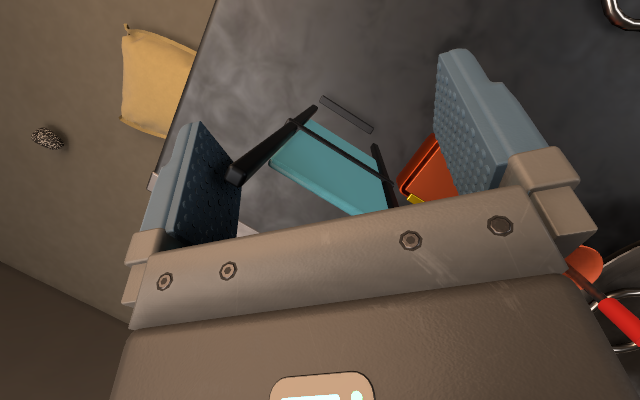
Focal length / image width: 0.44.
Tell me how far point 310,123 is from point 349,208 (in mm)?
128

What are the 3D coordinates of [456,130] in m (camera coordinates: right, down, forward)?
(0.047, -0.024, 0.100)

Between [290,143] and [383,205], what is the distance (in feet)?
0.221

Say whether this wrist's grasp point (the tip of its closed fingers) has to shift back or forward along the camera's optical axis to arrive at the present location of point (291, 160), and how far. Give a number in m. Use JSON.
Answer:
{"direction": "forward", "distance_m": 0.025}

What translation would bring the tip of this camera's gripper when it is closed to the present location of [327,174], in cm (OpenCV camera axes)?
(0.3, 1.8, 3.8)

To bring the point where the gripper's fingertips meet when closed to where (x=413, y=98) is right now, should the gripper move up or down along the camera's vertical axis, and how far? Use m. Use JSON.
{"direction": "up", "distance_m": 0.121}

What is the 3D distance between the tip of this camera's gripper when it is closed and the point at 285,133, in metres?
0.059

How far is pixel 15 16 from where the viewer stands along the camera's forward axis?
3.923 feet

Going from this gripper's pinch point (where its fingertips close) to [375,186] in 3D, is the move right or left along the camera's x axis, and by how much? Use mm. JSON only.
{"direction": "right", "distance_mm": 37}

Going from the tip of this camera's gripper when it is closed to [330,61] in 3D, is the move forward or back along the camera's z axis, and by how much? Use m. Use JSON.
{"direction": "forward", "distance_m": 0.305}

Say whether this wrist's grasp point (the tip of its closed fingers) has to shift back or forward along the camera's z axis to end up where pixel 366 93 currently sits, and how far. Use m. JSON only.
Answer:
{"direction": "forward", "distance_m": 0.317}

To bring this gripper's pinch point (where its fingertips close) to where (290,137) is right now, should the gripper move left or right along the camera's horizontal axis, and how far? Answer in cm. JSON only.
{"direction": "left", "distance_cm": 2.1}

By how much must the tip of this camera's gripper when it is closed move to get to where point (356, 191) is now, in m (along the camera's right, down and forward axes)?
(0.020, 0.028, 0.042)

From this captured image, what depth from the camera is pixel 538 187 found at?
0.219 feet

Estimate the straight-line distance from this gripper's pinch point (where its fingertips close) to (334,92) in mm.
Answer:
348

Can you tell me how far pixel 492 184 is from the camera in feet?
0.267

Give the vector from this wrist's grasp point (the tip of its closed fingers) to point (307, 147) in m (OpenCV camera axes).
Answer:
(-0.009, -0.001, 0.060)

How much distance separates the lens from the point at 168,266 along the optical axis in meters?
0.076

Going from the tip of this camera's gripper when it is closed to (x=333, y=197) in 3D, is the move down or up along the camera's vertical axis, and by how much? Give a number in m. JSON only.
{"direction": "down", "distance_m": 0.032}

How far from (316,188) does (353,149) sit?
0.126 m
